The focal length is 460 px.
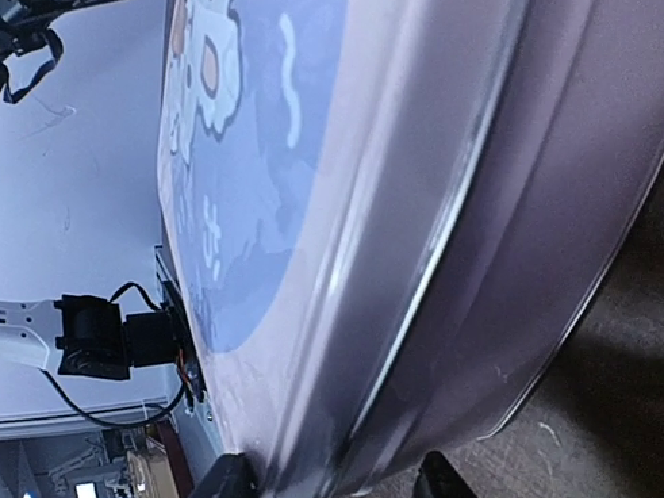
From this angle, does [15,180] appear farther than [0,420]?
No

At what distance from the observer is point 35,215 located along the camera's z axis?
0.580 metres

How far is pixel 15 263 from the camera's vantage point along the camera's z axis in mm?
582

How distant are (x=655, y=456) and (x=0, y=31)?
11.43 inches

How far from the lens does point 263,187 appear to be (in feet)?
0.237

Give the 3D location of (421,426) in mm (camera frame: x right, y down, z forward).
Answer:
(17, 33, 81)

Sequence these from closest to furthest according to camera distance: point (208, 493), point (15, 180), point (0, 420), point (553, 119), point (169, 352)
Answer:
point (553, 119) → point (208, 493) → point (169, 352) → point (15, 180) → point (0, 420)

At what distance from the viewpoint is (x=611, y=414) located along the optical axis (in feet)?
0.284

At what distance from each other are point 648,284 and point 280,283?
0.073 m

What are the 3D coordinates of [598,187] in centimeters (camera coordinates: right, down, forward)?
(4.2, -0.9, 6.3)

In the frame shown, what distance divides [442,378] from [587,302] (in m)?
0.042

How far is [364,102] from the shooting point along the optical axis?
0.151ft

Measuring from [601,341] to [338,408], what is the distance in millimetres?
64

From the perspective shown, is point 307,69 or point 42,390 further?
point 42,390

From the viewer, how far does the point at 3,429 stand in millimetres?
602

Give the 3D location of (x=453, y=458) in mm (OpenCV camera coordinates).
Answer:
(40, 68, 136)

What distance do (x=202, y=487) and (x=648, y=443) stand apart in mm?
93

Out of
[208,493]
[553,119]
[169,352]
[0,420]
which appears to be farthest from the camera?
[0,420]

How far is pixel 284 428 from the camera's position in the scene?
6.9 centimetres

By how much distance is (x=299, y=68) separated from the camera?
6.0cm

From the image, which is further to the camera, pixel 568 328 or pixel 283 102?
pixel 568 328

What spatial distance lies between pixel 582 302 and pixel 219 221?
8.0cm

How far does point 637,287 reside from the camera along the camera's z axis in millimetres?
81
